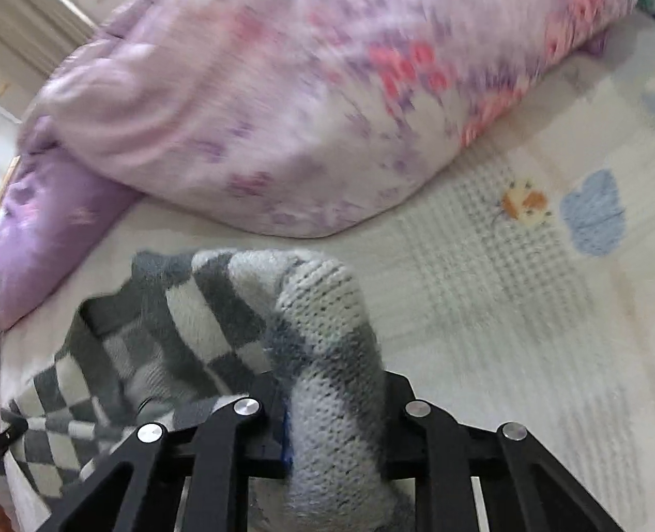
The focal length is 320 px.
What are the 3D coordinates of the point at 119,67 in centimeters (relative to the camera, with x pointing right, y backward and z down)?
(-29.2, -31.0, -28.0)

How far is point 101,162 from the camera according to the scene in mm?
339

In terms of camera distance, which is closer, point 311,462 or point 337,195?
point 311,462

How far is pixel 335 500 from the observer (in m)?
0.063

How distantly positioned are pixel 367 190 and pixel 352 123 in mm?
57

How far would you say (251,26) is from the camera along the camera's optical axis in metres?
0.271

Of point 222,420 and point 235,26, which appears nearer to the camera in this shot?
point 222,420

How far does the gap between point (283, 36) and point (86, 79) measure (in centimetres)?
34.1

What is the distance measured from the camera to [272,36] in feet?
0.866

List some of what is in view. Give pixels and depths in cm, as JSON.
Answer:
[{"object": "pink floral quilt", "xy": [328, 87], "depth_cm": 23.5}]

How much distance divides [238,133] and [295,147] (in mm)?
69

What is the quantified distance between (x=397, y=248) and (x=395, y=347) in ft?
0.247

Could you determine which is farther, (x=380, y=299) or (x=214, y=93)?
(x=214, y=93)

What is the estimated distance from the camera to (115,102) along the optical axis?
12.15 inches

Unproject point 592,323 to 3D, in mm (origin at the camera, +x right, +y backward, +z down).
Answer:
(186, -164, 40)

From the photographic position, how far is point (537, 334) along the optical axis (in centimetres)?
18.1

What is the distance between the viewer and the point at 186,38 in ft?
0.922

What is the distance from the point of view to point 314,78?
24.0cm
